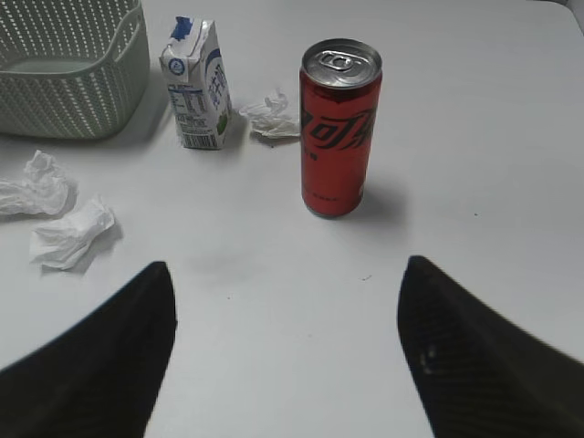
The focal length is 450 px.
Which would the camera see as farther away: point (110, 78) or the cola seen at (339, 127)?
Point (110, 78).

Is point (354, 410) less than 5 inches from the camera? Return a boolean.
False

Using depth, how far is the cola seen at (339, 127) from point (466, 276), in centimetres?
Approx. 16.1 centimetres.

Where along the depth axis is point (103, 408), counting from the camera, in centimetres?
Approx. 7.7 centimetres.

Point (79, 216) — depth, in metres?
Approx. 0.384 metres.

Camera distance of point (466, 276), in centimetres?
Approx. 35.9 centimetres.

